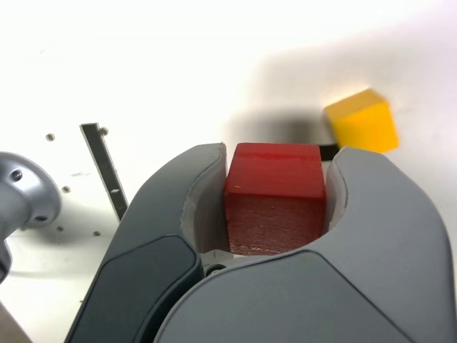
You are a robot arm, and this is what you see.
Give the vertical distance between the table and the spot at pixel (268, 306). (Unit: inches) It's 8.5 inches up.
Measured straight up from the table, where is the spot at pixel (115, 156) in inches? It's 0.0 inches up.
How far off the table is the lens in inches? The camera is at 9.8 inches.
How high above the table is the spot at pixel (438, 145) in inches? Its height is 0.0 inches.
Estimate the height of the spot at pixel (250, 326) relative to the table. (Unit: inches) Its height is 8.7 inches.
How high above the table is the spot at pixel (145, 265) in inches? It's 8.1 inches up.
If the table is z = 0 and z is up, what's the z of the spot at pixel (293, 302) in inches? Its height is 8.5 inches.
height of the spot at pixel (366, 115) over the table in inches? Its height is 1.5 inches.
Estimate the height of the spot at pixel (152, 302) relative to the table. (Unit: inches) Its height is 8.4 inches.
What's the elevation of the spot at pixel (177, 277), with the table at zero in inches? It's 8.2 inches up.
